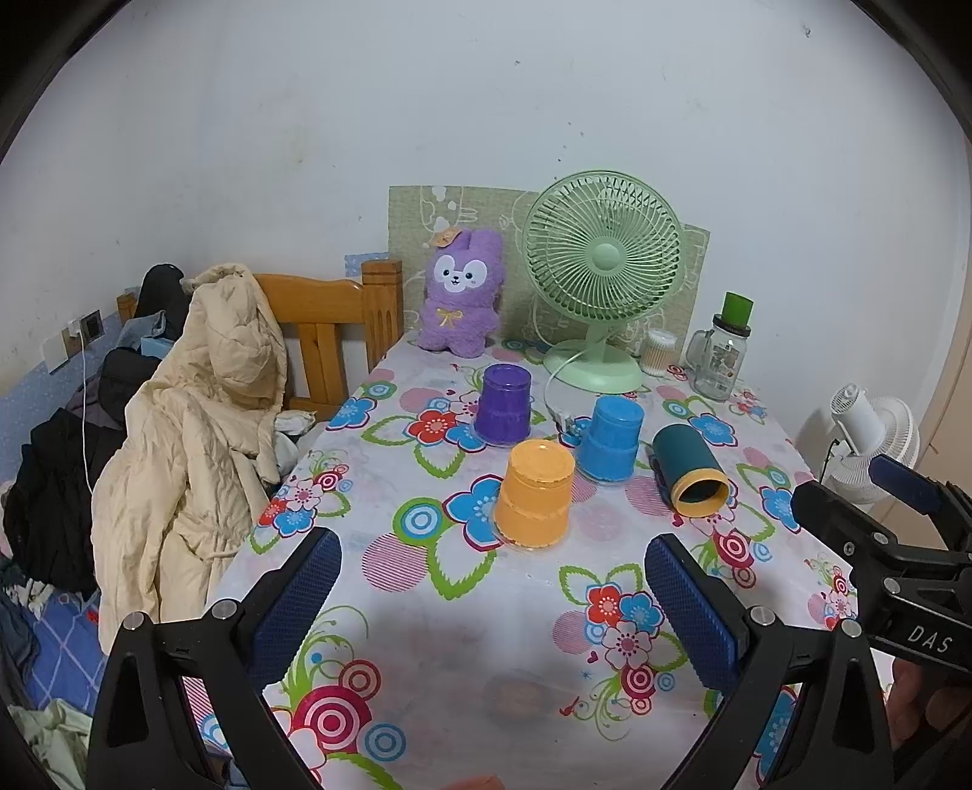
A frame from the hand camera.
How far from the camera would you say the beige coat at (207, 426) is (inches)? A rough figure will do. Around 16 in
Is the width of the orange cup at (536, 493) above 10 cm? No
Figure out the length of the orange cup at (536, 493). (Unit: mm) Around 93 mm
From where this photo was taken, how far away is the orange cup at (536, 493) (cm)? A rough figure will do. Around 28 cm
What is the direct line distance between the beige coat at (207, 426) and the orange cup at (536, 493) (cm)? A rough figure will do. Around 45 cm
